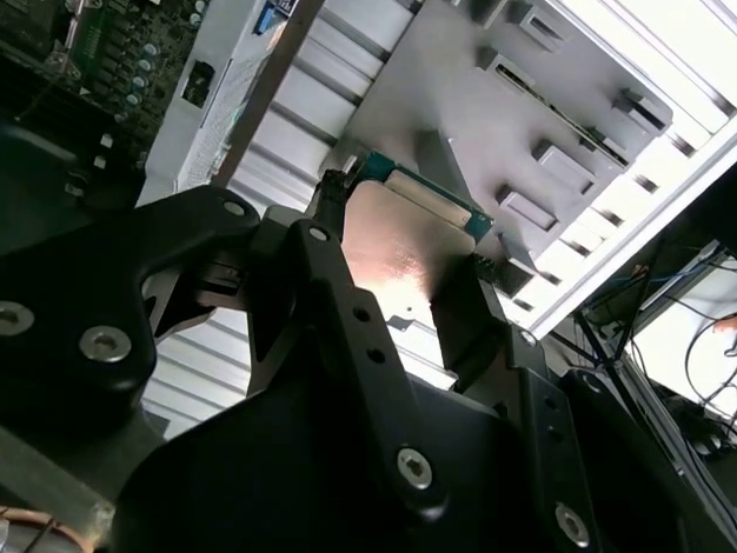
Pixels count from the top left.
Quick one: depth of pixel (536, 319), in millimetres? About 497 mm
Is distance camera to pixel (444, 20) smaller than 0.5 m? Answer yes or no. Yes
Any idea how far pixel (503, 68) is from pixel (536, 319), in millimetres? About 266 mm
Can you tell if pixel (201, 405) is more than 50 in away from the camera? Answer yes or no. No
